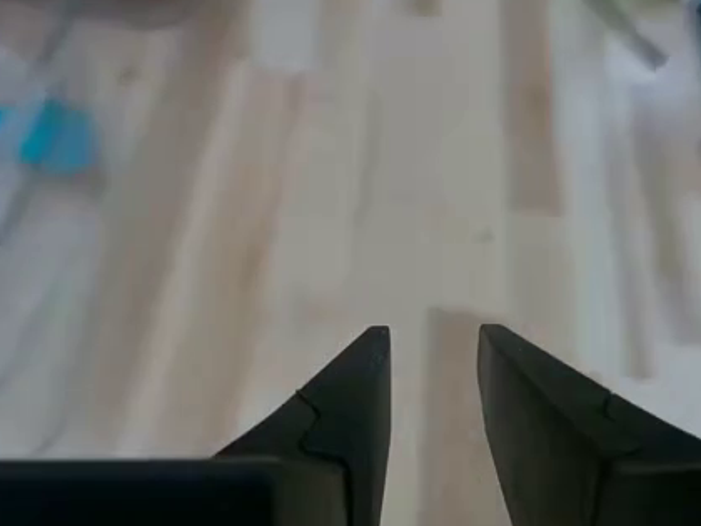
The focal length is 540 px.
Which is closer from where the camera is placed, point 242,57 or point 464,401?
point 464,401

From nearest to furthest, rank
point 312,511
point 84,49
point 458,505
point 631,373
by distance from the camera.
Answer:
point 312,511 < point 458,505 < point 631,373 < point 84,49

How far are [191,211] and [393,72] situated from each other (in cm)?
16.6

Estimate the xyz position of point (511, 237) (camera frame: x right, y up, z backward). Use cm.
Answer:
(9.8, 1.5, -32.1)

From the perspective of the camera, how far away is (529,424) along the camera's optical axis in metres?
0.08

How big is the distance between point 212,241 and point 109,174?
0.07 m

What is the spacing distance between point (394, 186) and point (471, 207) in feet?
0.16

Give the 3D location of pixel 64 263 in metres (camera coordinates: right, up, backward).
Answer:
(-0.139, 0.000, -0.274)

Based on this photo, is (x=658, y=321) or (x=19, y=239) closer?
(x=19, y=239)

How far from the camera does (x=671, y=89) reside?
1.326 ft

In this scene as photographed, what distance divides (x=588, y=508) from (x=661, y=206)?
350mm

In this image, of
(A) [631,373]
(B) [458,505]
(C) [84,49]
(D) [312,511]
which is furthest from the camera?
(C) [84,49]

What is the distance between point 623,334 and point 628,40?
0.855 ft

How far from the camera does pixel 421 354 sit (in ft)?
0.92

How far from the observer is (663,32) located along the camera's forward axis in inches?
17.06

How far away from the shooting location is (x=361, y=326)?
28.3cm

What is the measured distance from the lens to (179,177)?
0.30m

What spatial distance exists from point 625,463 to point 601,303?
0.28 metres

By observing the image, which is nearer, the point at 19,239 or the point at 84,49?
the point at 19,239

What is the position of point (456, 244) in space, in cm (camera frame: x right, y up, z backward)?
(6.2, 1.1, -31.3)

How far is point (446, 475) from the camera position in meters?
0.26

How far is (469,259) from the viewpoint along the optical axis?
1.017 ft

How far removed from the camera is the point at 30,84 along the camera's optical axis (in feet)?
1.03
